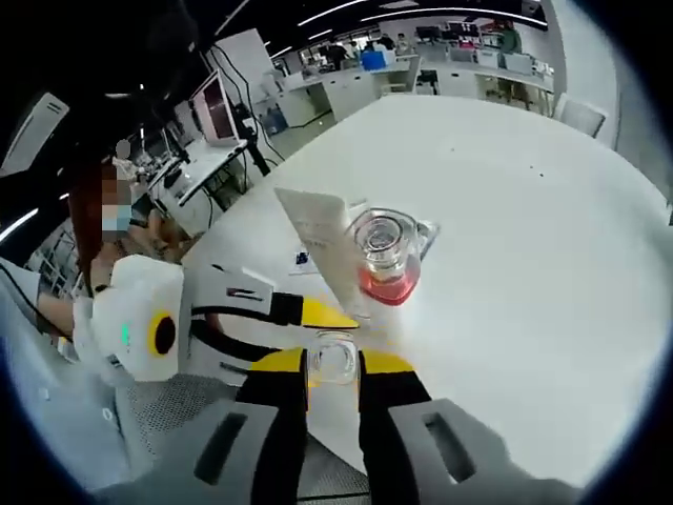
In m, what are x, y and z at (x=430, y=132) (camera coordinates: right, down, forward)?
(0.273, -0.340, 0.518)

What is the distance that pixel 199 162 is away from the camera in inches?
24.65

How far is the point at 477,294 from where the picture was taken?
22.9cm

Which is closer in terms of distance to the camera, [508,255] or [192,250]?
[508,255]

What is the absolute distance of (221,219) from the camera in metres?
0.56

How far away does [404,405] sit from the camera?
0.185 ft

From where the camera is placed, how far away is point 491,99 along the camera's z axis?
2.21 meters

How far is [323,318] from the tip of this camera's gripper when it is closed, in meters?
0.03

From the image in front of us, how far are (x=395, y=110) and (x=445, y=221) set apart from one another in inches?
24.81

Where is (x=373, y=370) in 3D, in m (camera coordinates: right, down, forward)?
(0.017, 0.049, 0.082)

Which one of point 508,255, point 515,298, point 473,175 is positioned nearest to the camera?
point 515,298

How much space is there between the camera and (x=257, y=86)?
9.629ft

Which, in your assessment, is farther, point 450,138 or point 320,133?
point 320,133

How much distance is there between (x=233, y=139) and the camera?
0.53 m

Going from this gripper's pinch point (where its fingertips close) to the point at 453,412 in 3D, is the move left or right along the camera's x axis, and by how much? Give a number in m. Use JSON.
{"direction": "right", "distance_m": 0.026}

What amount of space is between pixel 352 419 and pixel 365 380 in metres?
0.17

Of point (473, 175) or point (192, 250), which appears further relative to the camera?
point (192, 250)

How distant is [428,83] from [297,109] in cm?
211.1

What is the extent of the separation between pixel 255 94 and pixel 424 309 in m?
4.25

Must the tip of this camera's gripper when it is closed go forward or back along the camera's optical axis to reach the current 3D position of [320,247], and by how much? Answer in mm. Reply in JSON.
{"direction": "forward", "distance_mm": 35}

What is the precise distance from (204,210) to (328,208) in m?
1.92

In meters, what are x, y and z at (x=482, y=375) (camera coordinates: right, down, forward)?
(0.158, 0.131, 0.171)

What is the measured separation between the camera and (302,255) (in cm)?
36.5

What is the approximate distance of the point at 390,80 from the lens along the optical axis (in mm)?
2025

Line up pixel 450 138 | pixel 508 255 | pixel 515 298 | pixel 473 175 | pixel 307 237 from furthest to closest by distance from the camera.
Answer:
pixel 450 138 > pixel 473 175 > pixel 508 255 > pixel 515 298 > pixel 307 237

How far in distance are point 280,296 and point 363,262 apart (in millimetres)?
61

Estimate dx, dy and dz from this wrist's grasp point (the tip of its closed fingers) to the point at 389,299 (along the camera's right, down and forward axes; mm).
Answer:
(24, -26, 8)
